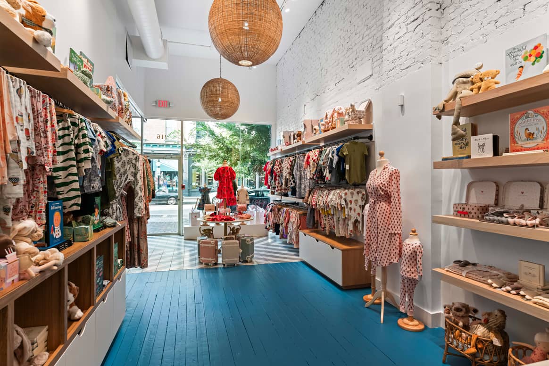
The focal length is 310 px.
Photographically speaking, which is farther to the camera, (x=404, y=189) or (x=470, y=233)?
(x=404, y=189)

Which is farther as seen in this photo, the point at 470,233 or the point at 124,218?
the point at 124,218

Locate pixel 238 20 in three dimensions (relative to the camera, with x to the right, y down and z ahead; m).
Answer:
(-0.29, -1.34, 2.55)

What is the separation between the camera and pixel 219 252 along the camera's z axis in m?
6.20

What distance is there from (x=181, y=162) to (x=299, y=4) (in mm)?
4833

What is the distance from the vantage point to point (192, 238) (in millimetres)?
7734

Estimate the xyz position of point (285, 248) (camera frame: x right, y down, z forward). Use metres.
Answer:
(0.25, 1.45, 6.83)

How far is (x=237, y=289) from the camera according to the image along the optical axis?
13.9ft

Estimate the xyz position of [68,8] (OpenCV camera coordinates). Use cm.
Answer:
(-207, -175, 309)

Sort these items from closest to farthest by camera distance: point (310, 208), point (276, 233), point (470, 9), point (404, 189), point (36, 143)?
point (36, 143)
point (470, 9)
point (404, 189)
point (310, 208)
point (276, 233)

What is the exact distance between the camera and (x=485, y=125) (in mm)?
2670

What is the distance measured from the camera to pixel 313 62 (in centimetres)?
641

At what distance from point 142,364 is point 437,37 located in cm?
405

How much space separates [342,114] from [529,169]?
2.70 meters

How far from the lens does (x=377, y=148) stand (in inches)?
164

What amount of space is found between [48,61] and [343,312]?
3.41 meters

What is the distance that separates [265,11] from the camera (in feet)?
8.51

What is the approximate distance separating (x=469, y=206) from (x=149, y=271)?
4.61m

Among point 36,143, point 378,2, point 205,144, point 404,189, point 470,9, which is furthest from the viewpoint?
point 205,144

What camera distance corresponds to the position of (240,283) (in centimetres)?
451

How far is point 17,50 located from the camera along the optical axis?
1430mm

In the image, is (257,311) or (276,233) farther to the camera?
(276,233)

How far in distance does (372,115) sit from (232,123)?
5229 millimetres
